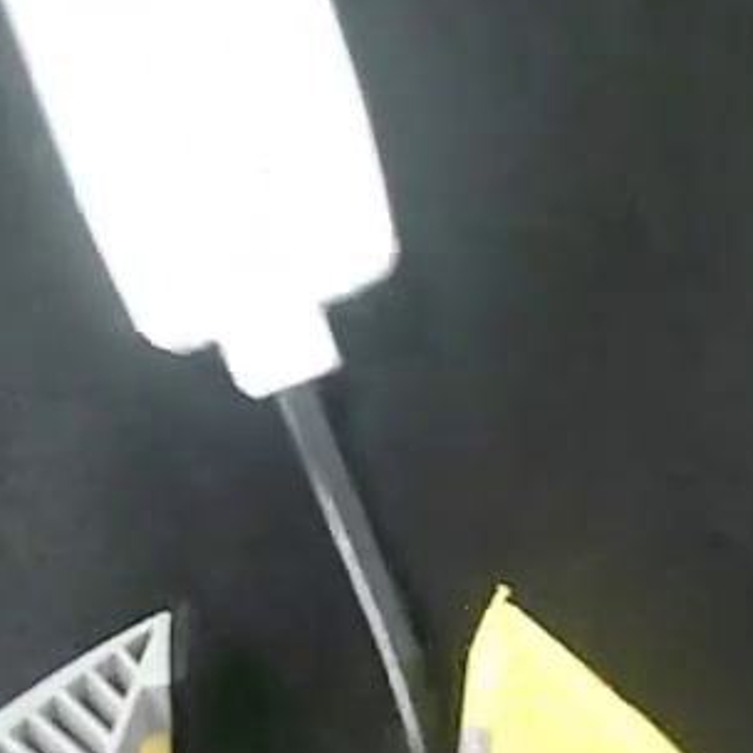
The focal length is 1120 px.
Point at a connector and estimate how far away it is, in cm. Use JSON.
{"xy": [196, 120], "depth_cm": 12.3}
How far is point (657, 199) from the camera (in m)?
0.15
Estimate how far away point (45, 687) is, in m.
0.11
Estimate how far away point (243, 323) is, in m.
0.13
